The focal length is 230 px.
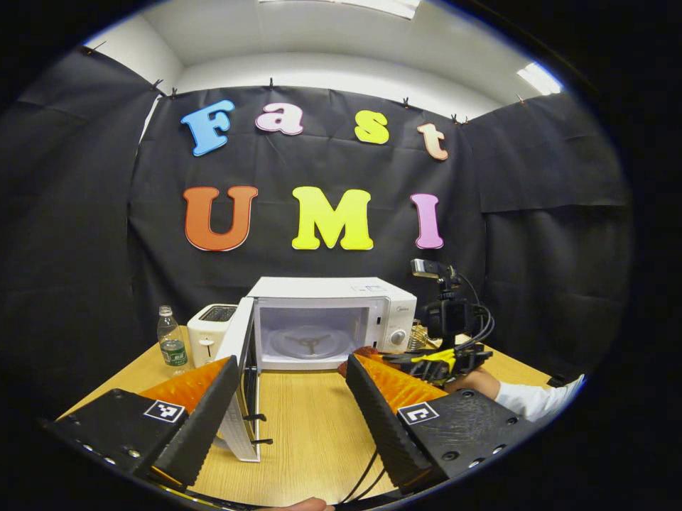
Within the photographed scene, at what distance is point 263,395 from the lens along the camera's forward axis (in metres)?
0.373

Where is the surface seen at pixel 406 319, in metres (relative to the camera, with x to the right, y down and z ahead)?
(0.158, 0.169, 0.503)

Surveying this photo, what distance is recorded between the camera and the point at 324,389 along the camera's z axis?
42.8 centimetres

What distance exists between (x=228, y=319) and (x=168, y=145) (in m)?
0.868

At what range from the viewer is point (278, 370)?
1.587 feet

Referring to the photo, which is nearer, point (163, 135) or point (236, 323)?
point (236, 323)

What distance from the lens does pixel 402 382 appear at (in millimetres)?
107

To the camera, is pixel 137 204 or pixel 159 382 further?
pixel 137 204

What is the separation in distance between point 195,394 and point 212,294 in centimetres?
78.7

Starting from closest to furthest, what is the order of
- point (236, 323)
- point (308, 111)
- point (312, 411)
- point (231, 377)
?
point (231, 377), point (236, 323), point (312, 411), point (308, 111)

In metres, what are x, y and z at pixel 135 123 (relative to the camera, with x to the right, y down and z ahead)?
(-0.806, -0.656, 0.476)

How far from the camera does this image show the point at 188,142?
0.697 meters

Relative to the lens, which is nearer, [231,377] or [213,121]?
[231,377]

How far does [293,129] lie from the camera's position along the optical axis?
856mm

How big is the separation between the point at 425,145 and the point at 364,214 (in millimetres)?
598

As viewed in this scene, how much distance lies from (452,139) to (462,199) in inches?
17.32

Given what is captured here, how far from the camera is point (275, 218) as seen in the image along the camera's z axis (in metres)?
0.844

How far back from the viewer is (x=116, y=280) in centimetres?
51.0

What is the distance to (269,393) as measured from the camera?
1.263 ft

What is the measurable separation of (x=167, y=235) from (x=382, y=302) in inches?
30.97

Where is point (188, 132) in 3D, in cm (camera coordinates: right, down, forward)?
(-63.6, -63.8, 69.2)

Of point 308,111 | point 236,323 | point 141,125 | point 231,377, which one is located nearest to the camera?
point 231,377

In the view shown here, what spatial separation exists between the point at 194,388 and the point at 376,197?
99.0 cm
